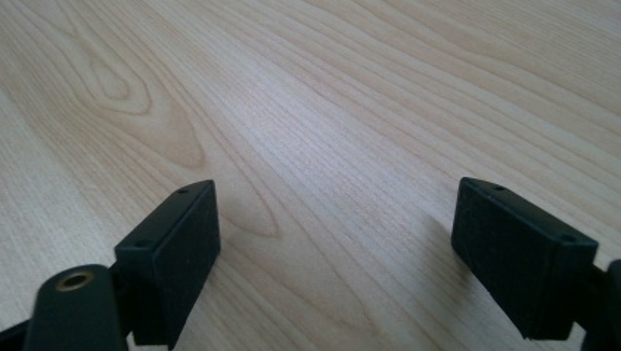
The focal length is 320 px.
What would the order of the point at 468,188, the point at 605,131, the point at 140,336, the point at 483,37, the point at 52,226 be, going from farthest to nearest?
the point at 483,37 → the point at 605,131 → the point at 52,226 → the point at 468,188 → the point at 140,336

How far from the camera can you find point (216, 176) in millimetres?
118

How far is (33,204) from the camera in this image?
112mm

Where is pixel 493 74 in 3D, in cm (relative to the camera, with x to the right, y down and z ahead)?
(8.3, -4.6, 14.5)

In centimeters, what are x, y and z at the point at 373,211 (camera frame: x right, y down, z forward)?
(2.2, 1.3, 11.3)

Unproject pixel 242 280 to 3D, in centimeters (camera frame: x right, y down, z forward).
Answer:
(-2.1, 3.3, 10.1)

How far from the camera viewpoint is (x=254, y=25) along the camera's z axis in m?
0.157

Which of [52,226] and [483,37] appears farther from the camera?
[483,37]

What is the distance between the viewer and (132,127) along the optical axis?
12.7 centimetres

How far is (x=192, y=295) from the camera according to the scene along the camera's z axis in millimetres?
72

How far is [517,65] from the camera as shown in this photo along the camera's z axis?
0.487ft

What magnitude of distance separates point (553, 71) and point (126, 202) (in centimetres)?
19.0

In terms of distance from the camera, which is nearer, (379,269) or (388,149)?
(379,269)

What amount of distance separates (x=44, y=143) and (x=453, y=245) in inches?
6.13

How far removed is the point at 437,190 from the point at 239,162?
7.4 centimetres

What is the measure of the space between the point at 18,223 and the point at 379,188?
4.96 inches

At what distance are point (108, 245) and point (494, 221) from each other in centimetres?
11.5

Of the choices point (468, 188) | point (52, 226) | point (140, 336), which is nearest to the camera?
point (140, 336)

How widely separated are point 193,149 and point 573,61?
177mm

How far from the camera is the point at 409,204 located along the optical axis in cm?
11.5

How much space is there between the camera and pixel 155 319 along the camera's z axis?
61 mm

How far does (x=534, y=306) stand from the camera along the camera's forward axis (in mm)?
63

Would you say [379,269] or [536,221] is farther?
[379,269]
